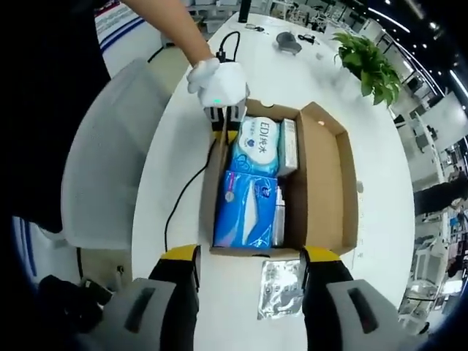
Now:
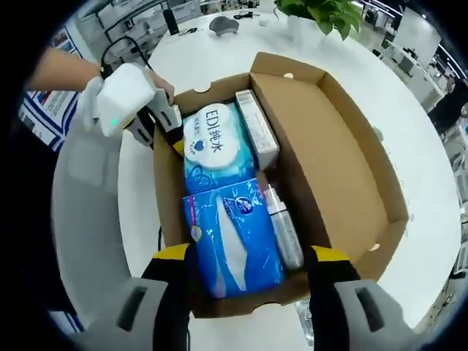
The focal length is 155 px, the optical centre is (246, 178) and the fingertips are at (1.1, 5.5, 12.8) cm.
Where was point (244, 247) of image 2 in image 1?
[255, 218]
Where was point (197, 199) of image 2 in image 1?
[237, 175]
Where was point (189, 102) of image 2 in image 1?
[253, 108]
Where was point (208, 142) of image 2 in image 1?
[257, 143]
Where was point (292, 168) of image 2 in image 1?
[299, 183]
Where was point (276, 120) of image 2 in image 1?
[303, 151]
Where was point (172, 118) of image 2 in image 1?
[240, 115]
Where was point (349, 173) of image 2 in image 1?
[328, 201]
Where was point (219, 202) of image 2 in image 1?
[251, 183]
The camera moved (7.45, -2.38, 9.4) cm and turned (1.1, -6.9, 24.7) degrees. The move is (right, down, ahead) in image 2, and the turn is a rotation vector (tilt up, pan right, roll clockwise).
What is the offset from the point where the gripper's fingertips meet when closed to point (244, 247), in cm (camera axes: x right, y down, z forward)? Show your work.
Match in image 1: (255, 218)
Lens distortion: small
Without the rotation = (255, 218) rotated by (-1.1, 6.9, -24.7) degrees = (291, 210)
Shift in x = 291 - 244 = 47 px
Pixels from centre = 291 - 246 = 45 px
Depth = (focal length * move right - pixels from centre * move ahead) / shift = (155 * 7.45 - 45 * 9.4) / 47 = (1154.75 - 423) / 47 = 731.75 / 47 = 15.6 cm
Right of the camera ≈ -0.2 cm
Down from the camera ≈ 7.4 cm
Offset = (right, down, depth) - fingertips = (-0.2, 7.4, 15.6) - (1.1, 5.5, 12.8) = (-1.3, 1.9, 2.8) cm
Is that point where the fingertips would close? no
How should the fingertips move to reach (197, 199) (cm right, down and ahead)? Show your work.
Match in image 1: (237, 175)
Lens distortion: small
Without the rotation = (237, 175) rotated by (-1.1, 6.9, -24.7) degrees = (255, 178)
Shift in x = 255 - 197 = 58 px
Pixels from centre = 255 - 246 = 9 px
Depth = (focal length * move right - pixels from centre * move ahead) / shift = (155 * 7.45 - 9 * 9.4) / 58 = (1154.75 - 84.6) / 58 = 1070.15 / 58 = 18.5 cm
Right of the camera ≈ -6.1 cm
Down from the camera ≈ 2.5 cm
Offset = (right, down, depth) - fingertips = (-6.1, 2.5, 18.5) - (1.1, 5.5, 12.8) = (-7.2, -3.0, 5.7) cm
Is that point where the fingertips would close? no
